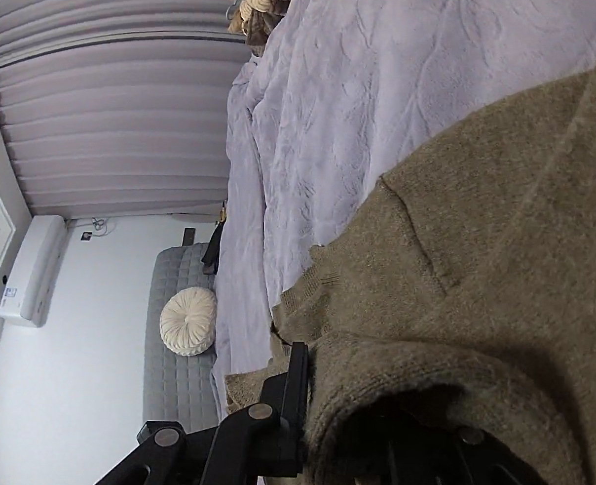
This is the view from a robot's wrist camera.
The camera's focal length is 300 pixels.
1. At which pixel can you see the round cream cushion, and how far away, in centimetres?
(x=187, y=323), 144.3 cm
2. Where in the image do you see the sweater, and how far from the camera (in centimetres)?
(x=543, y=234), 5.5 cm
